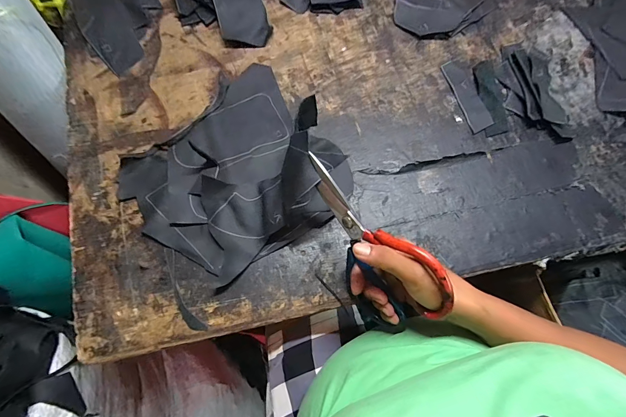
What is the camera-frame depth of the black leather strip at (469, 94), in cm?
44.6
